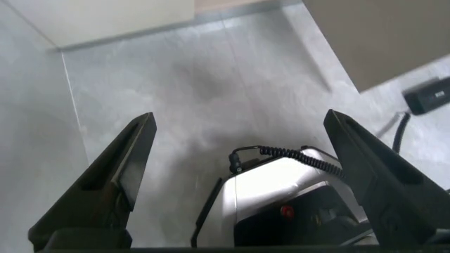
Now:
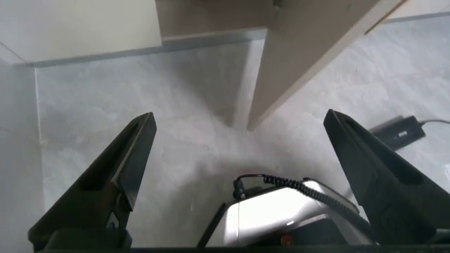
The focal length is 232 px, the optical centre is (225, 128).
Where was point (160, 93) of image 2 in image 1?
[192, 70]
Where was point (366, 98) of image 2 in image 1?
hidden
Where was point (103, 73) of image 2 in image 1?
[132, 53]
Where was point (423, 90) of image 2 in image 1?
out of view
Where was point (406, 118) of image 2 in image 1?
[443, 79]
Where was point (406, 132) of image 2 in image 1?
[443, 92]
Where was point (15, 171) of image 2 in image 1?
[64, 161]
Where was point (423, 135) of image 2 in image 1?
out of view
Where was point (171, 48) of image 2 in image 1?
[202, 20]
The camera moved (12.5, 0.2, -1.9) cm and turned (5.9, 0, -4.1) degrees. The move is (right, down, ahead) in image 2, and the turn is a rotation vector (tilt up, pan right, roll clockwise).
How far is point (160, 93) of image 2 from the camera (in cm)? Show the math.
In image 1: (192, 70)
Lens distortion: small
With the camera's turn undone = (192, 70) rotated by (-5.9, 0, 4.1) degrees = (196, 93)
Parallax in x = 196 − 160 = 36 px
Pixels from centre = 196 − 225 = -29 px
Depth = (focal length × move right − pixels from centre × move ahead) ÷ parallax = (232 × 12.5 − (-29) × (-1.9)) ÷ 36 = (2900 − 55.1) ÷ 36 = 2844.9 ÷ 36 = 79.0 cm
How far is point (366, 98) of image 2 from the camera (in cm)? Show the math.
In image 1: hidden, so can't triangulate
Depth by eye ≈ 95.1 cm
